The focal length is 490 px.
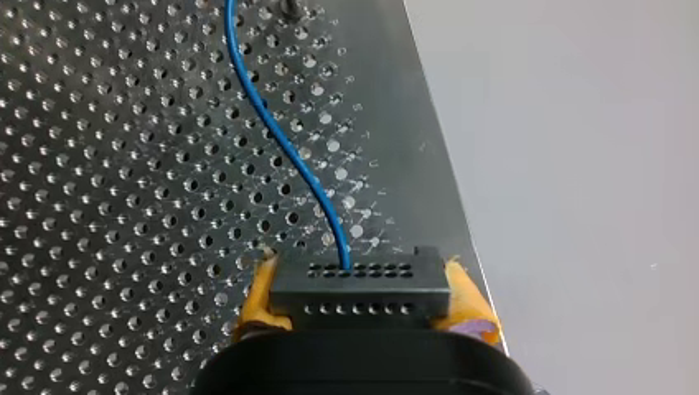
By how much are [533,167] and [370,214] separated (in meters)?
0.113

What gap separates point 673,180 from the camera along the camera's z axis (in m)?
0.326

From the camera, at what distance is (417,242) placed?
0.328 metres

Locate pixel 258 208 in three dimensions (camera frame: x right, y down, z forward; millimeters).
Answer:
(-63, -2, 332)

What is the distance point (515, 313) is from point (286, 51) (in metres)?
0.233

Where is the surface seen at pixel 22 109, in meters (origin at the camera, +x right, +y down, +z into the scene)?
(-0.226, -0.070, 0.342)

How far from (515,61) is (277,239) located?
0.650 ft

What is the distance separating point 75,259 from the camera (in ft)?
1.108

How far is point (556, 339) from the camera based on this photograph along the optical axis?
32.7 centimetres

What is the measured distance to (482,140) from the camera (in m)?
0.331

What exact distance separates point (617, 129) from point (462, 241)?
126mm

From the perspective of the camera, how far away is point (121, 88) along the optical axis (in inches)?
13.35

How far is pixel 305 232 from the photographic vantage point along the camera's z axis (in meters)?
0.331

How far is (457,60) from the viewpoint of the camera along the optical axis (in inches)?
13.13
